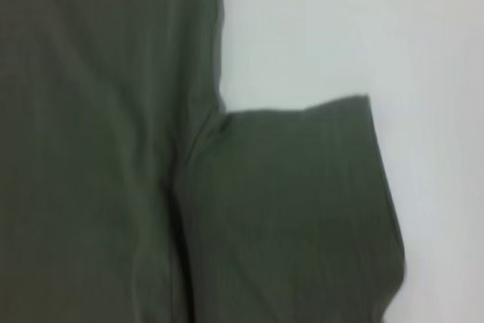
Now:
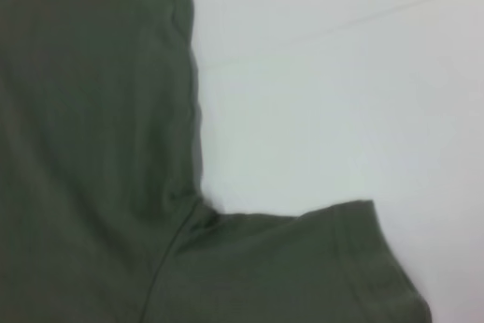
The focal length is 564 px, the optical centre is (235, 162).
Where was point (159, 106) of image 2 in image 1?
[186, 10]
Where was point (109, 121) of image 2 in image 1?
[141, 28]
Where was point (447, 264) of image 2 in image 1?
[459, 141]
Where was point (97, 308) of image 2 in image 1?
[143, 196]
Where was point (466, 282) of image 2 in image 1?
[477, 155]
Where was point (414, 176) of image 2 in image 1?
[431, 62]
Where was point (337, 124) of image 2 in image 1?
[358, 18]
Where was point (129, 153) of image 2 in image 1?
[161, 57]
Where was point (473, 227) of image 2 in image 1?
out of view
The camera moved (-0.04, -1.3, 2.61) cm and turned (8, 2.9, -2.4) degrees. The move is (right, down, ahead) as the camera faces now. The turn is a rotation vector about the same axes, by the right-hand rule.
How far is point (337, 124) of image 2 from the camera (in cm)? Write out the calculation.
Match in image 1: (358, 18)
Lens distortion: small
Corrected for the turn = (358, 18) rotated by (-8, -2.9, 2.4) degrees = (330, 105)
Shift in y = 105 - 124 = -19 px
Pixels from centre = 105 - 162 = -57 px
Depth = (focal length * move down - pixels from centre * move ahead) / shift = (564 * (-1.3) - (-57) * 2.61) / (-19) = (-733.2 - (-148.77)) / (-19) = -584.43 / (-19) = 30.8 cm
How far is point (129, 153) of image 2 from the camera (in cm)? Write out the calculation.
Match in image 1: (161, 57)
Lens distortion: small
Corrected for the turn = (161, 57) rotated by (-8, -2.9, 2.4) degrees = (136, 133)
Shift in y = 133 - 153 = -20 px
Pixels from centre = 133 - 162 = -29 px
Depth = (focal length * move down - pixels from centre * move ahead) / shift = (564 * (-1.3) - (-29) * 2.61) / (-20) = (-733.2 - (-75.69)) / (-20) = -657.51 / (-20) = 32.9 cm
